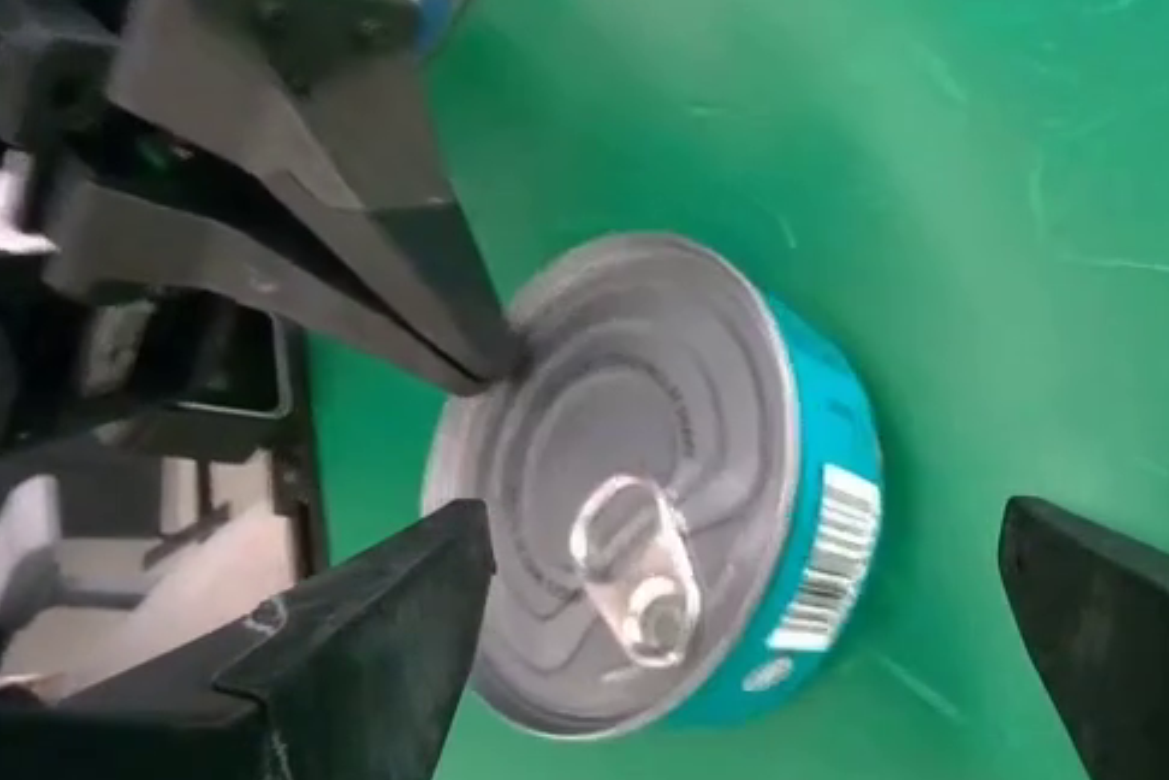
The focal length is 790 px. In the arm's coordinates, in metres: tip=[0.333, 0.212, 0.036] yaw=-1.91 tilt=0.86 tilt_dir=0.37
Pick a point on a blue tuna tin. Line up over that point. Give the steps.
Blue tuna tin: at (657, 494)
Where the gripper would land: (806, 543)
Error right in the picture ≈ -0.024 m
Error up in the picture ≈ 0.008 m
Picture right, in the arm's axes = (cos(yaw), sin(yaw)) = (cos(-1.91), sin(-1.91)) = (-0.333, -0.943)
Picture up, in the arm's axes = (-sin(yaw), cos(yaw)) = (0.943, -0.333)
Move = error right × picture right + error up × picture up = -0.024 × (-0.333, -0.943) + 0.008 × (0.943, -0.333) = (0.016, 0.020) m
Goal = tip + move = (0.333, 0.212) + (0.016, 0.020) = (0.349, 0.232) m
Distance to move = √(0.016² + 0.020²) = 0.026 m
Lined up before the move (within 0.02 m)? 0.026 ≥ 0.02, so no
